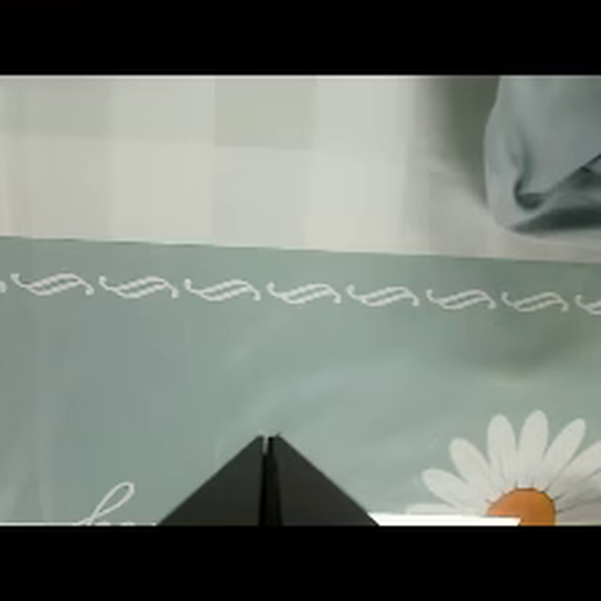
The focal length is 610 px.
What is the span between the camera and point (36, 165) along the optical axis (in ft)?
0.821

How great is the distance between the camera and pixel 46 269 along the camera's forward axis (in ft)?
0.867

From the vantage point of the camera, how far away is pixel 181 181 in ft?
0.849

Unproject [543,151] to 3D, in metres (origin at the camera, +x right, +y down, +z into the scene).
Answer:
(0.119, -0.077, 0.260)

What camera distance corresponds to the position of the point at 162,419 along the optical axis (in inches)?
11.51

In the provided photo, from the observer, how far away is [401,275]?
283mm

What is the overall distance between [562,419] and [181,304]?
0.200 meters

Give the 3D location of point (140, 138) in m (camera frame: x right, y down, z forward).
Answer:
(-0.049, -0.080, 0.252)

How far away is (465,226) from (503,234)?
0.019 metres

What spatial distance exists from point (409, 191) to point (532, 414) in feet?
0.433

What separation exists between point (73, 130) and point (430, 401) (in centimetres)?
20.4

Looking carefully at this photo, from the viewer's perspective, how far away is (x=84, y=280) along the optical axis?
26.8cm

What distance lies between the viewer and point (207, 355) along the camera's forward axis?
0.934 feet

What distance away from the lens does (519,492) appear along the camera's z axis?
1.057 ft

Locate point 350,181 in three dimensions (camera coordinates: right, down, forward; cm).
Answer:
(3.9, -6.6, 26.6)

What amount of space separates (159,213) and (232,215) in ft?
0.101

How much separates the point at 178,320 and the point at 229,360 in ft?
0.100

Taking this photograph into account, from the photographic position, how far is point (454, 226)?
0.908 ft
